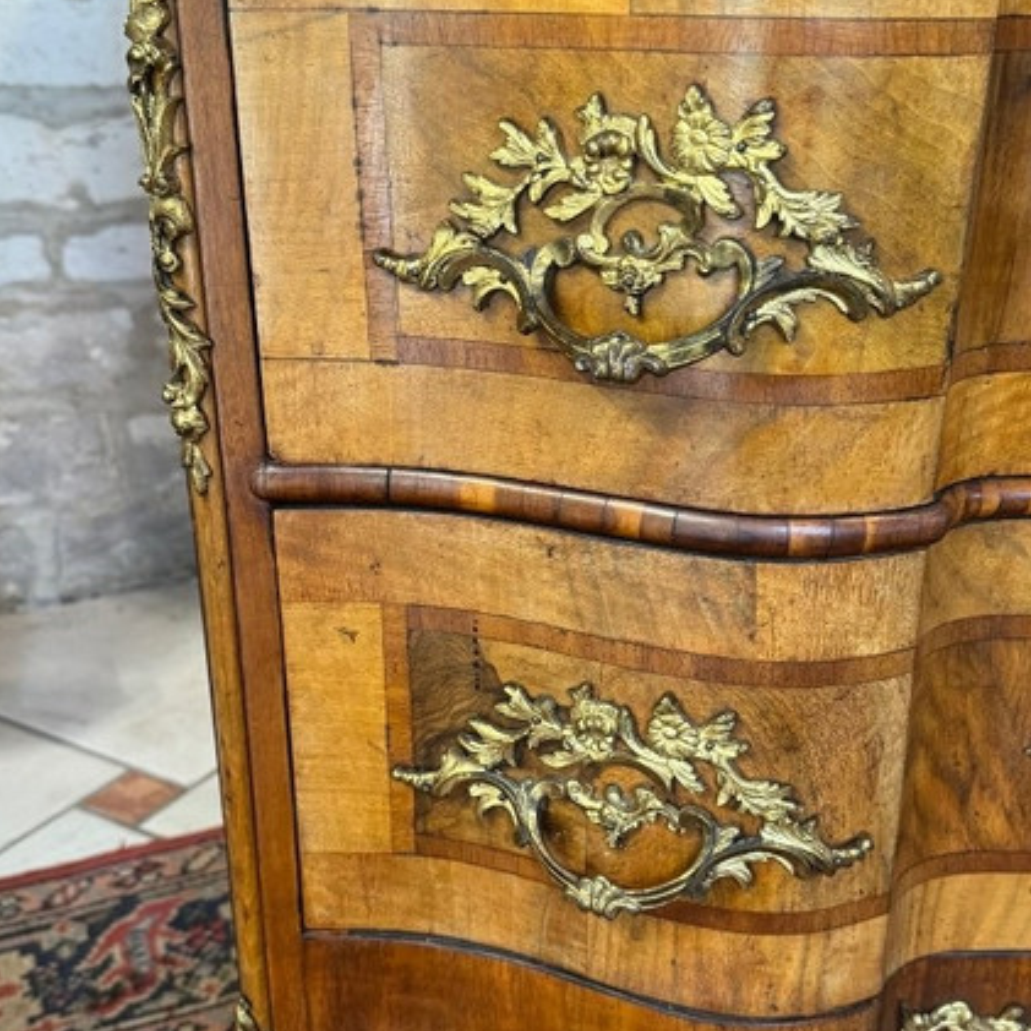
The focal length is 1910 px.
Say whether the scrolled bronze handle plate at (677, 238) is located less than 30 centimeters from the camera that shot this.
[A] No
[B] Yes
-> A
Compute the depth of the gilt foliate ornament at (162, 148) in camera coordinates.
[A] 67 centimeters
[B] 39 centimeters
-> A
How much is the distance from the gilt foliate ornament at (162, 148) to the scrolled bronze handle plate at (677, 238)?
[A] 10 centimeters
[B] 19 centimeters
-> B
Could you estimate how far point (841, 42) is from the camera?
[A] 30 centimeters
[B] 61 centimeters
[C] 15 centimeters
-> B
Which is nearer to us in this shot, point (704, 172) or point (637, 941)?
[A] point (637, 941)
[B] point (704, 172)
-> B
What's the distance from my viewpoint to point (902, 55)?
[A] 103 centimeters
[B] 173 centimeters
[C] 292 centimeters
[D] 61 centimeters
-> D
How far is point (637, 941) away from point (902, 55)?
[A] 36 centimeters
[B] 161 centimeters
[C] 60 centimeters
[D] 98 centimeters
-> A
